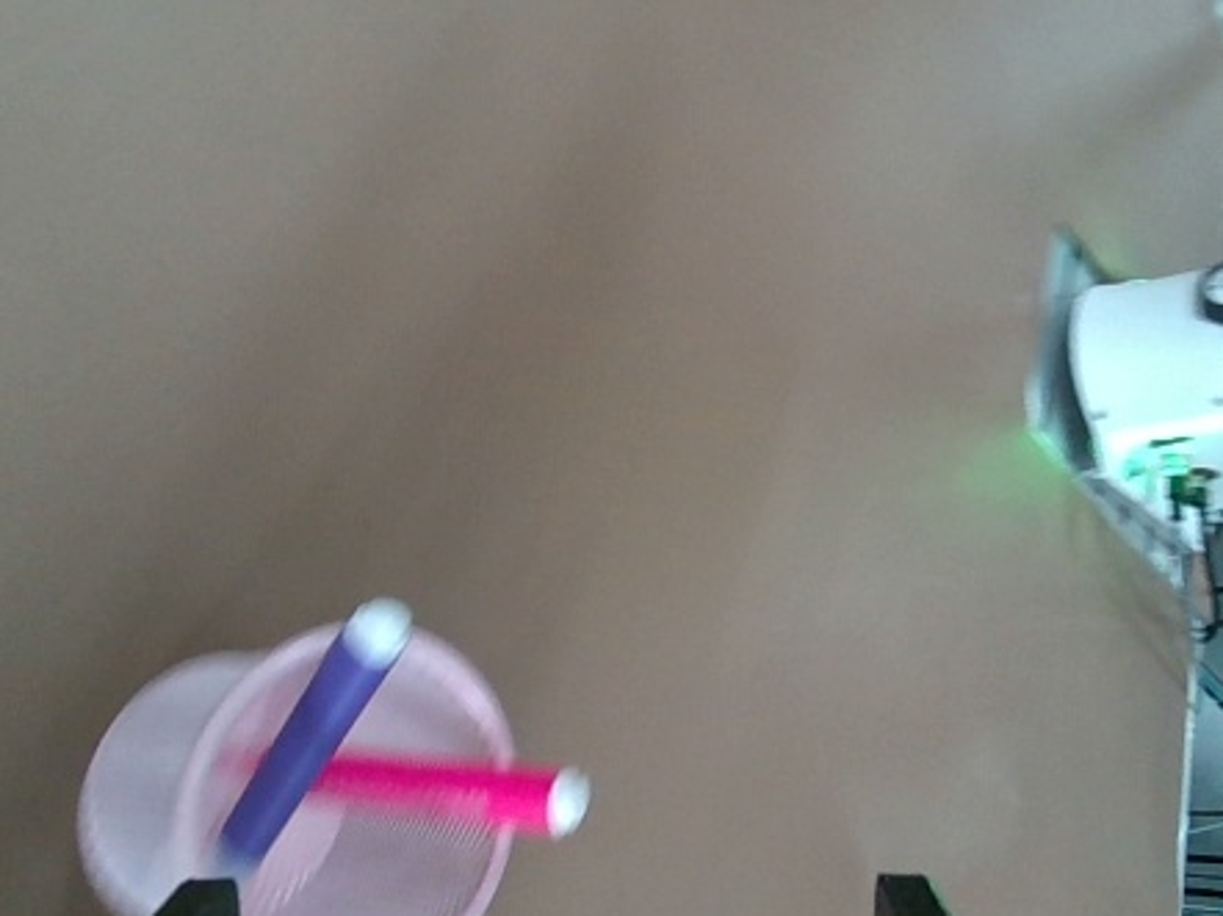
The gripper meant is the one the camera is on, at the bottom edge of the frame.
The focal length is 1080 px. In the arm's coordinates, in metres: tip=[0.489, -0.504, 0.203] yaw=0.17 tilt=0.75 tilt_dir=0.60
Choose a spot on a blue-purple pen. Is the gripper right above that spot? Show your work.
Blue-purple pen: at (311, 740)
Where the gripper would land: (267, 838)
Gap right in the picture ~ -0.002 m
Gap up in the picture ~ 0.023 m
Picture right, in the arm's axes = (cos(yaw), sin(yaw)) = (cos(0.17), sin(0.17)) = (0.986, 0.169)
Picture up, in the arm's axes = (-sin(yaw), cos(yaw)) = (-0.169, 0.986)
Move = gap right * picture right + gap up * picture up = -0.002 * (0.986, 0.169) + 0.023 * (-0.169, 0.986) = (-0.006, 0.022) m
Goal = tip + move = (0.489, -0.504) + (-0.006, 0.022) = (0.483, -0.482) m
Distance to move = sqrt((-0.006)**2 + 0.022**2) = 0.023 m
Lined up (within 0.02 m)? 0.023 >= 0.02, so no
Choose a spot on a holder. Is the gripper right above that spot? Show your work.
Holder: at (150, 773)
Where the gripper would land: (267, 838)
Gap right in the picture ~ -0.006 m
Gap up in the picture ~ 0.012 m
Picture right, in the arm's axes = (cos(yaw), sin(yaw)) = (cos(0.17), sin(0.17)) = (0.986, 0.169)
Picture up, in the arm's axes = (-sin(yaw), cos(yaw)) = (-0.169, 0.986)
Move = gap right * picture right + gap up * picture up = -0.006 * (0.986, 0.169) + 0.012 * (-0.169, 0.986) = (-0.008, 0.011) m
Goal = tip + move = (0.489, -0.504) + (-0.008, 0.011) = (0.481, -0.493) m
Distance to move = sqrt((-0.008)**2 + 0.011**2) = 0.014 m
Lined up (within 0.02 m)? 0.014 < 0.02, so yes
